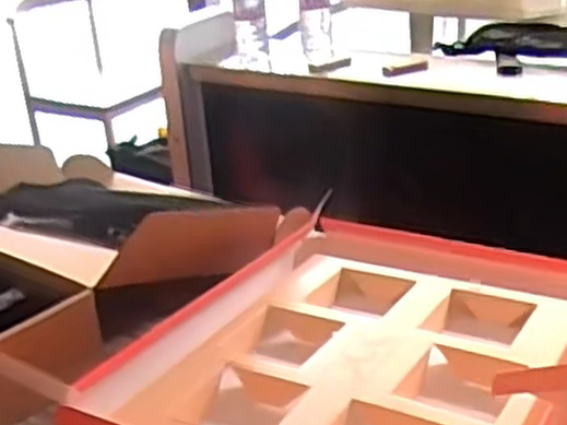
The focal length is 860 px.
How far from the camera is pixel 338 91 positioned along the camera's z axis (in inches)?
56.07

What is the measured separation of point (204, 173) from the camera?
5.307 feet

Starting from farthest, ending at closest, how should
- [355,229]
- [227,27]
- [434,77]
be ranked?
[227,27] > [434,77] > [355,229]

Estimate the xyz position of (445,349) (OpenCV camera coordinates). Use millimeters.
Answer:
(142, 120, 747)

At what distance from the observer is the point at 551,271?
949 millimetres

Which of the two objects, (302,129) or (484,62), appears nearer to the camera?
(484,62)

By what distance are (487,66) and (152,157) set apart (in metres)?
0.757

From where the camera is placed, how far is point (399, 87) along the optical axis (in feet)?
4.428

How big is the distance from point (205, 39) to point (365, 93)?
12.53 inches

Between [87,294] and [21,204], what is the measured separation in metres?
0.303

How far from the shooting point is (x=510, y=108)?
4.112 feet

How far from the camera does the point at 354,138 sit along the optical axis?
243.4 centimetres

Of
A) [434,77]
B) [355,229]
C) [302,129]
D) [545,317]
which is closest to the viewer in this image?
[545,317]

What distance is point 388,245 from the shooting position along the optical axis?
3.331ft

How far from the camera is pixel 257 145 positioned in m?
2.687

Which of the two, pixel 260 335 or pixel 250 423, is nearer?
pixel 250 423

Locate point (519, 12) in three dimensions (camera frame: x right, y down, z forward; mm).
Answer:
(431, -365, 1575)

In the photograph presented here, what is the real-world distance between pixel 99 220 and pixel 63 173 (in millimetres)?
129

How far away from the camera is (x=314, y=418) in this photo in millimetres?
655

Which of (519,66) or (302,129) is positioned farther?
(302,129)

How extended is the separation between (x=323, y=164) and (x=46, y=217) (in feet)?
5.286

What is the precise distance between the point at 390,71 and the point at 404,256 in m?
0.456

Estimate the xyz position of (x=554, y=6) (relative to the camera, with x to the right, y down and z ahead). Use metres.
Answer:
(0.519, -0.395, 1.649)
